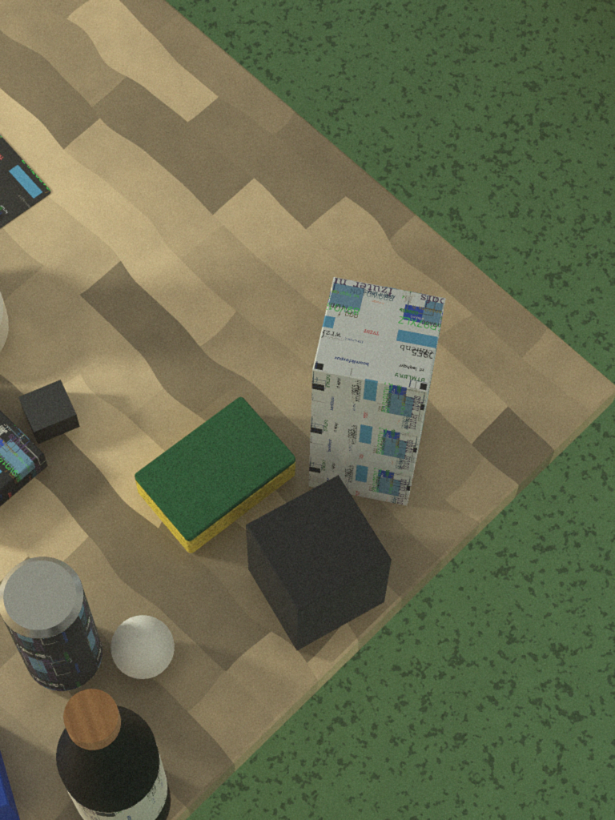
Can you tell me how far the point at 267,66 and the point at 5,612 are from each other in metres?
1.50

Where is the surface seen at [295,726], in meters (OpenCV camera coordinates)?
(-0.014, 0.372, 2.086)

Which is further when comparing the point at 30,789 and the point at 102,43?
the point at 102,43

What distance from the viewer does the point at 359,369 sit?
1.09m

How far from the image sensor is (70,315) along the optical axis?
132.7 centimetres

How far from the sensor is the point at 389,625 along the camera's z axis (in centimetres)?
213.7

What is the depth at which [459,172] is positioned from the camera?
2394 mm

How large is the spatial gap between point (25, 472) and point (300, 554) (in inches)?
8.83

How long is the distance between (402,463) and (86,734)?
0.33 metres

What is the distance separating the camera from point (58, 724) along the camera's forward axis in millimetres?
1202

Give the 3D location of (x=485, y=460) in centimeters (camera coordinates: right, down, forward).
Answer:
(12.9, 3.6, 128.3)

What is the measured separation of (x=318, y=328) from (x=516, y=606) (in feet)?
2.98

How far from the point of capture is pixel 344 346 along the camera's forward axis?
1099 mm

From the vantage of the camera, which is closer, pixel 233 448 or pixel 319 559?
pixel 319 559

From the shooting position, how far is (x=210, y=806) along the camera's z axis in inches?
80.58

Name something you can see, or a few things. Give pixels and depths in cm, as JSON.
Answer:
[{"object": "box", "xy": [372, 387], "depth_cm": 109.9}, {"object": "bottle", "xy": [110, 761], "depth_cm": 100.9}]

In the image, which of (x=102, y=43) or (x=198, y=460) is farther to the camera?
(x=102, y=43)

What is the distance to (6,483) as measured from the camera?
1.25 metres
